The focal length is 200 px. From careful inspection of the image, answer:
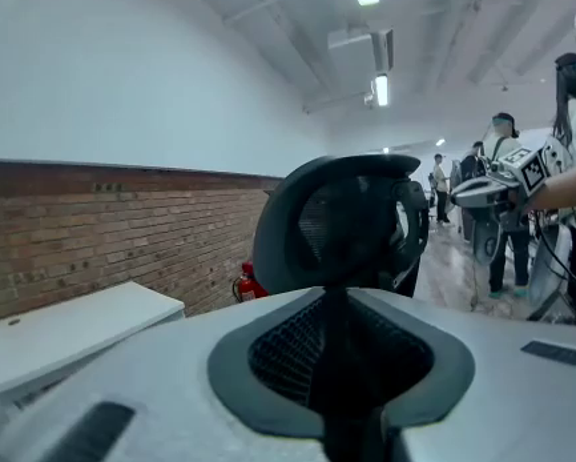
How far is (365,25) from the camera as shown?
1398 millimetres

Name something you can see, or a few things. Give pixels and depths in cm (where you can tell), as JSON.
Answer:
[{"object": "backrest", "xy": [341, 225], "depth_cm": 25.9}, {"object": "table", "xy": [73, 332]}]

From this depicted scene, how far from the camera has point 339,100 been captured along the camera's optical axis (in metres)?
3.10

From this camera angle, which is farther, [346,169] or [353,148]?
[353,148]

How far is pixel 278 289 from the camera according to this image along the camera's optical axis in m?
0.25

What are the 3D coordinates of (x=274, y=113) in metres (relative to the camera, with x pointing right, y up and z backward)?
(-0.246, 1.596, -2.523)

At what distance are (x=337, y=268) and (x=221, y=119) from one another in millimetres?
1981

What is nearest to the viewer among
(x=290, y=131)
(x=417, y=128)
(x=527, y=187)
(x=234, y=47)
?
(x=527, y=187)

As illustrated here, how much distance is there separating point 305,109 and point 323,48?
1.26 m

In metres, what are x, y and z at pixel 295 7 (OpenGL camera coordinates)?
(-0.086, 2.507, -1.466)

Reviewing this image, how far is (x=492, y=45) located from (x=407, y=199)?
4.73 metres

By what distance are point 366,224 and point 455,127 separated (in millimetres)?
5330

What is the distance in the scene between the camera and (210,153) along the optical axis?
1.70m

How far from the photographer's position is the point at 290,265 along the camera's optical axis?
0.827 feet

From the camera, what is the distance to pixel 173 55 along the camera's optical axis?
3.880ft

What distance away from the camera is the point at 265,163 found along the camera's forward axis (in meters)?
2.39

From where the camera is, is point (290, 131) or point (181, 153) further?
point (290, 131)

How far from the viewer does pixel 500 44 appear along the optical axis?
4.041 ft
